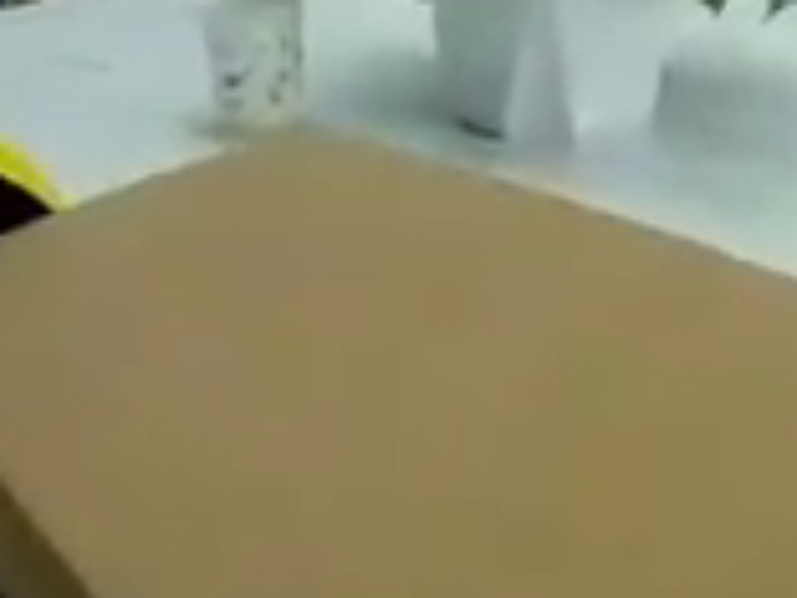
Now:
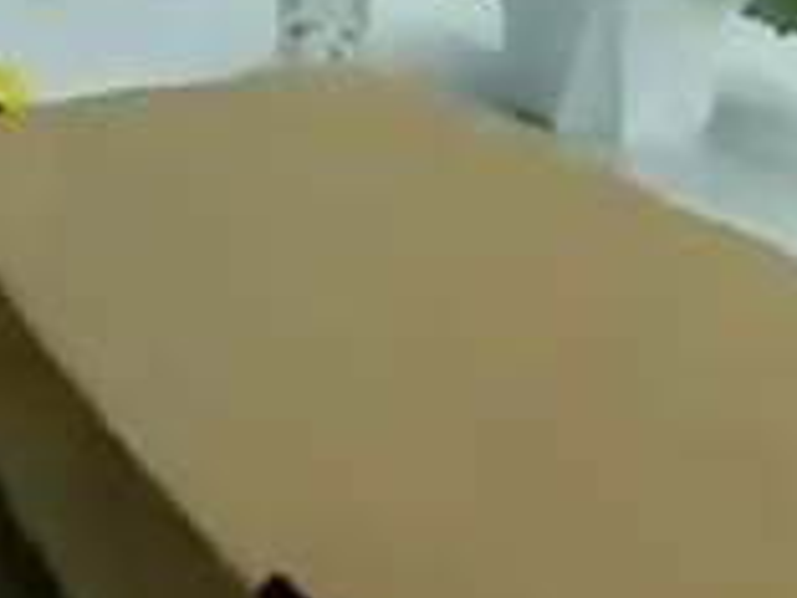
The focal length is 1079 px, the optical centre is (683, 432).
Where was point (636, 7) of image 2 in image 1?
[566, 2]
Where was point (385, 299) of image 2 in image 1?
[348, 406]
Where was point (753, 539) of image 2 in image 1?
out of view
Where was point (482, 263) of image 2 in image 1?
[439, 347]
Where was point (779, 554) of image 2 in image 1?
out of view
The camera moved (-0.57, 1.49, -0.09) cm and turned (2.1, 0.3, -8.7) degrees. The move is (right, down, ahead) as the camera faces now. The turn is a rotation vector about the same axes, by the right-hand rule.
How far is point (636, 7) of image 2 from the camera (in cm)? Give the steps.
Match in image 1: (566, 2)
Lens distortion: too large to triangulate
Depth ≈ 57.2 cm
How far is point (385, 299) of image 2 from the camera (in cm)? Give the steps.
Match in image 1: (348, 406)
Lens distortion: too large to triangulate
Depth ≈ 16.3 cm
